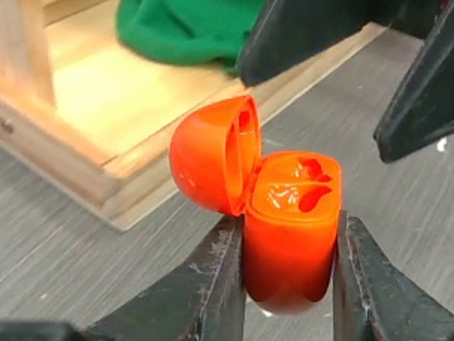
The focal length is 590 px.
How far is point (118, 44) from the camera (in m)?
0.52
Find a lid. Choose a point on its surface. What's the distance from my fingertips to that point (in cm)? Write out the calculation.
Where the fingertips would meet: at (282, 227), depth ≈ 14.9 cm
Lid: at (217, 144), depth ≈ 12.0 cm
Ahead = object depth - fingertip depth = 12.0 - 14.9 = -2.9 cm
Right of the fingertips ≈ -1.3 cm
Down from the fingertips ≈ -2.0 cm
Total distance = √(ahead² + right² + down²) = √((-2.9)² + (-1.3)² + (-2.0)²) = 3.8 cm
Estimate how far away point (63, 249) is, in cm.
36.2
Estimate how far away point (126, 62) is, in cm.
50.5
